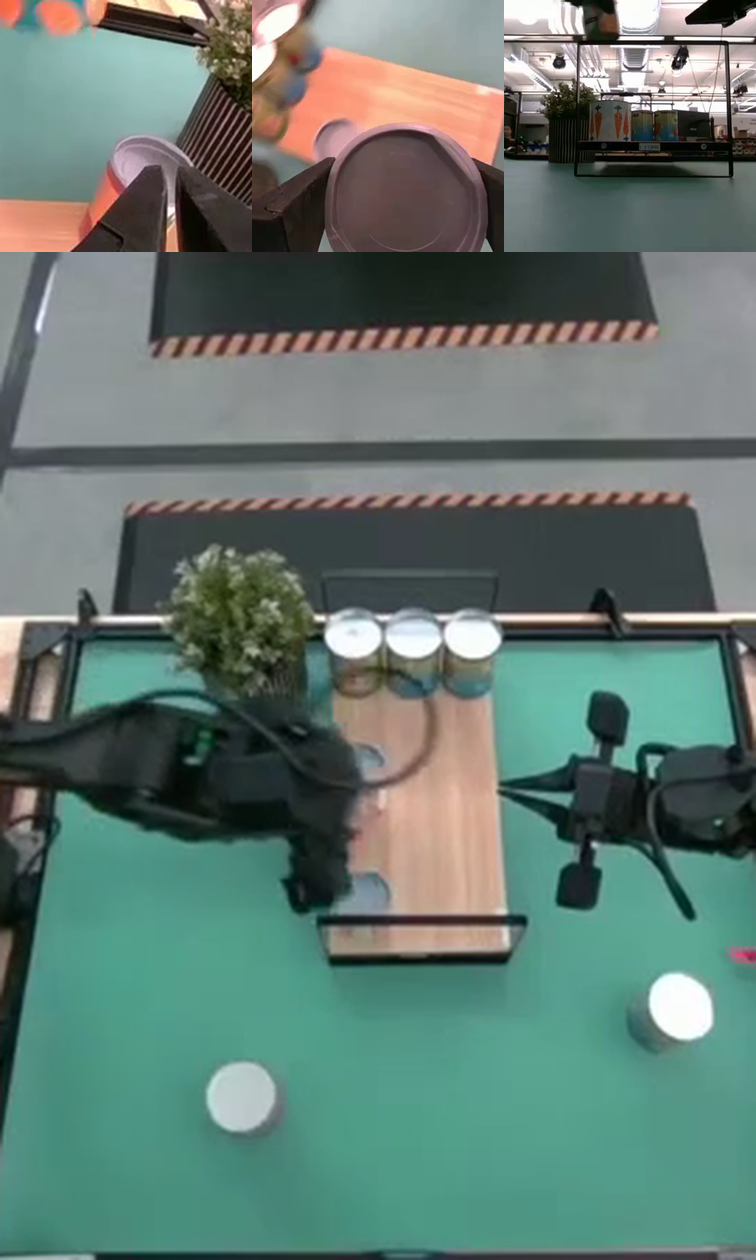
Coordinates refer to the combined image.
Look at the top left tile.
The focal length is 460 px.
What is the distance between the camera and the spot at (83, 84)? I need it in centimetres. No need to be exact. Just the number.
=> 57
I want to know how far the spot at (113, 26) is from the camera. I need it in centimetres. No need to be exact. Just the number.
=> 70
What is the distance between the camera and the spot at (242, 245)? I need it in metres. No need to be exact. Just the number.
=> 0.07
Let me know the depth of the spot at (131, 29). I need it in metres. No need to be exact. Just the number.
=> 0.71
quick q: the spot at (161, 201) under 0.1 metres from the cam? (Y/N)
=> Y
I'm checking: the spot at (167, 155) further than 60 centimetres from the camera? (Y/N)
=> N
